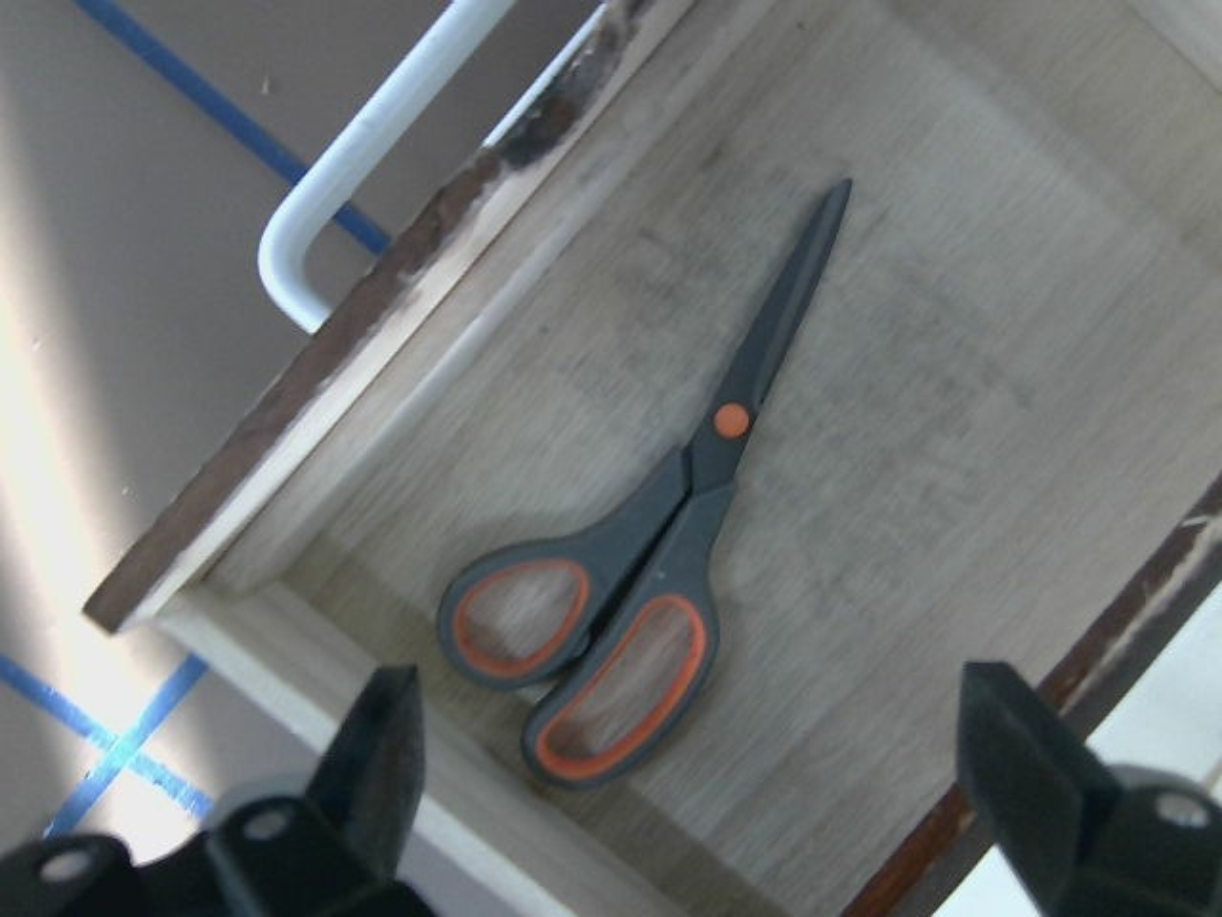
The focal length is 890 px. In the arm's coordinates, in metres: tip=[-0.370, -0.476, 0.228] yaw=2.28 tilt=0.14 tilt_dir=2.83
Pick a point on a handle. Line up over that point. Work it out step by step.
Handle: pixel (631, 688)
Where the gripper would land: (632, 544)
Gap right in the picture: about -0.002 m
Gap up in the picture: about -0.045 m
Picture right, in the arm's axes = (cos(yaw), sin(yaw)) = (cos(2.28), sin(2.28)) = (-0.651, 0.759)
Picture up, in the arm's axes = (-sin(yaw), cos(yaw)) = (-0.759, -0.651)
Move = gap right * picture right + gap up * picture up = -0.002 * (-0.651, 0.759) + (-0.045) * (-0.759, -0.651) = (0.035, 0.028) m
Goal = tip + move = (-0.370, -0.476) + (0.035, 0.028) = (-0.335, -0.448) m
Distance to move = sqrt(0.035^2 + 0.028^2) = 0.045 m
Already lined up (within 0.02 m)? 0.045 >= 0.02, so no
